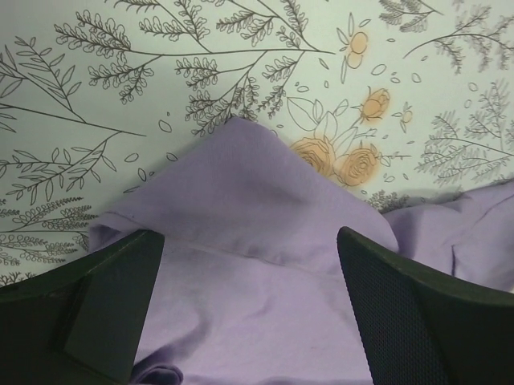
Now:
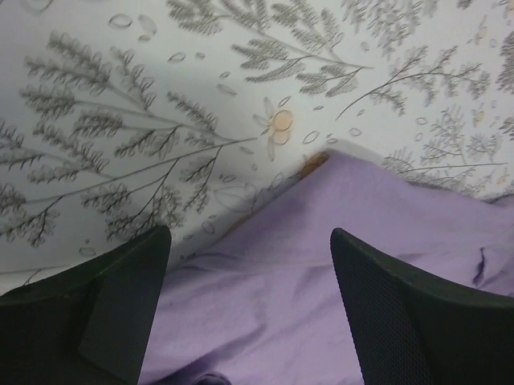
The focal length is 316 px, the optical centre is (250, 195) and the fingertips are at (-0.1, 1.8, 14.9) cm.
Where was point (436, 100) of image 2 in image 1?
[488, 69]
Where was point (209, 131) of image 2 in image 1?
[297, 32]
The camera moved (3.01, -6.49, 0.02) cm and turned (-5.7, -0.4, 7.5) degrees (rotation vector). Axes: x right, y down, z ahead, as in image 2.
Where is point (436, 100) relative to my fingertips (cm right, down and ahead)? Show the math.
Same point in image 1: (488, 69)
Lens distortion: small
Corrected for the turn = (488, 69) rotated by (5.7, 0.4, -7.5) degrees = (482, -2)
Parallax in y = -2 - 100 = -102 px
Pixels from centre = -2 - 195 = -197 px
Depth = (focal length × move down - pixels from centre × move ahead) / parallax = (316 × (-6.49) - (-197) × 0.02) / (-102) = (-2050.84 - (-3.94)) / (-102) = -2046.9 / (-102) = 20.1 cm
Right of the camera ≈ 12.0 cm
Down from the camera ≈ -6.1 cm
Offset = (right, down, depth) - fingertips = (12.0, -6.1, 20.1) - (-0.1, 1.8, 14.9) = (12.1, -7.9, 5.2) cm
Is that point where the fingertips would close? no
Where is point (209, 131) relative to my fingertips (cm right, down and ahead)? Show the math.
Same point in image 1: (297, 32)
Lens distortion: small
Corrected for the turn = (297, 32) rotated by (5.7, 0.4, -7.5) degrees = (277, -16)
Parallax in y = -16 - 131 = -147 px
Pixels from centre = -16 - 195 = -211 px
Depth = (focal length × move down - pixels from centre × move ahead) / parallax = (316 × (-6.49) - (-211) × 0.02) / (-147) = (-2050.84 - (-4.22)) / (-147) = -2046.62 / (-147) = 13.9 cm
Right of the camera = (x - centre x) × depth / focal length = (209 - 250) × 13.9 / 316 = -1.8 cm
Down from the camera = (y - centre y) × depth / focal length = (131 - 195) × 13.9 / 316 = -2.8 cm
Offset = (right, down, depth) - fingertips = (-1.8, -2.8, 13.9) - (-0.1, 1.8, 14.9) = (-1.7, -4.6, -1.0) cm
Is that point where the fingertips would close? no
